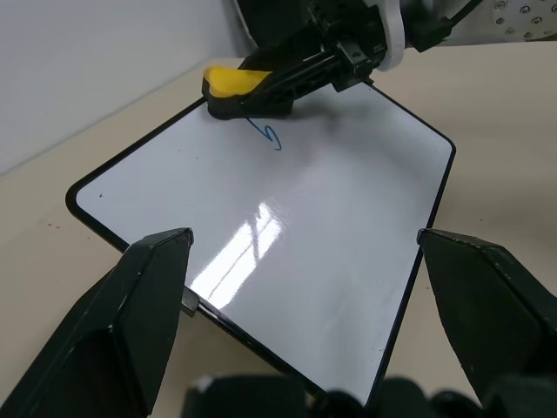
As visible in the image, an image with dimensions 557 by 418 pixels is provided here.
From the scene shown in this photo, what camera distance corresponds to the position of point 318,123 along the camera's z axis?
283 millimetres

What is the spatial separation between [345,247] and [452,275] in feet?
0.48

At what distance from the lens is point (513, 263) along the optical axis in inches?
2.81

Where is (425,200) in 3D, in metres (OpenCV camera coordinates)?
(0.123, -0.008, 0.286)

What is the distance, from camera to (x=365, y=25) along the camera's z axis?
0.22m

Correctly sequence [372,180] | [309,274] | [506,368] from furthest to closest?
[372,180] > [309,274] > [506,368]

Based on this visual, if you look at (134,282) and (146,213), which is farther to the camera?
(146,213)

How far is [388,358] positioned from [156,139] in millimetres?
195

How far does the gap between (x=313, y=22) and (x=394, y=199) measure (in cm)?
14.4

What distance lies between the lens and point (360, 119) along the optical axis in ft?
1.01

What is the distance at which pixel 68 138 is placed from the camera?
0.60m

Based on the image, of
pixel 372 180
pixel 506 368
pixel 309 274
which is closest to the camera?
pixel 506 368

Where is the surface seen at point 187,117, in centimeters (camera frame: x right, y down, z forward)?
(-6.2, -6.3, 23.4)

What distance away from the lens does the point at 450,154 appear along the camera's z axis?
0.34 meters

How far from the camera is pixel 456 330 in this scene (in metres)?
0.08

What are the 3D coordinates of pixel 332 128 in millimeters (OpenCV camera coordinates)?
(45, -69, 287)

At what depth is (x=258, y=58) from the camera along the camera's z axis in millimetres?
258

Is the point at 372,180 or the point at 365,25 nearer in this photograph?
the point at 365,25

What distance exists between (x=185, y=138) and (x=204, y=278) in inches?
3.78

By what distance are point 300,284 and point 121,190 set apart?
116mm

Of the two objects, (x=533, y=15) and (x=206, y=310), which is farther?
(x=533, y=15)

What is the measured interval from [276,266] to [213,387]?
155 millimetres

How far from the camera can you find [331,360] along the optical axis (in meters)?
0.19
